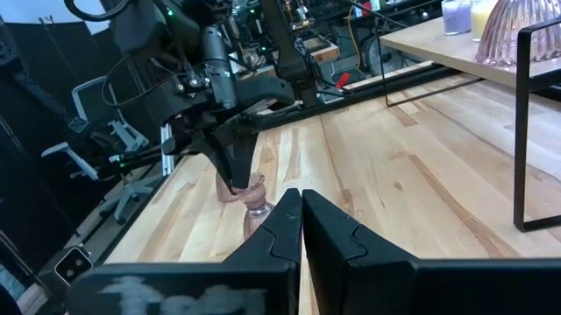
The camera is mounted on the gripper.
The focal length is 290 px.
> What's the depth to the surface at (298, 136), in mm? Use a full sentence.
The depth of the surface at (298, 136) is 631 millimeters.
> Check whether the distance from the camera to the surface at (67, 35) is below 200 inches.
yes
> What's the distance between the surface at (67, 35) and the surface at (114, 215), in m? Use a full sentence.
Taking depth into account, the surface at (67, 35) and the surface at (114, 215) are 1.428 meters apart.
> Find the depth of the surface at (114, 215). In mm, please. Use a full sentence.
Measured from the camera, the surface at (114, 215) is 2395 millimeters away.
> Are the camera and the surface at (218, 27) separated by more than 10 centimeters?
yes
